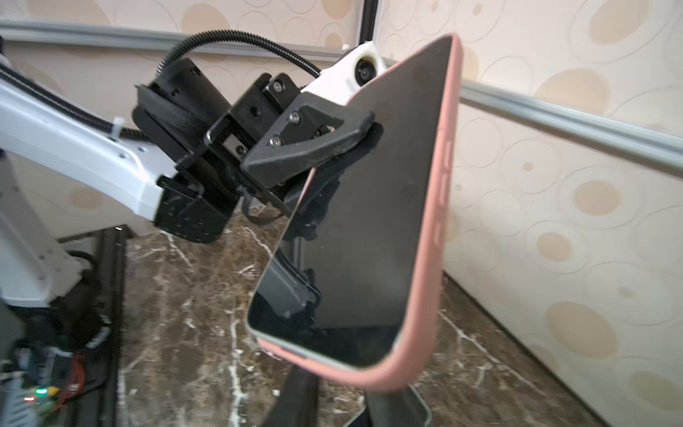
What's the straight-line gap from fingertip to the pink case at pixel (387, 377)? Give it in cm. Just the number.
5.3

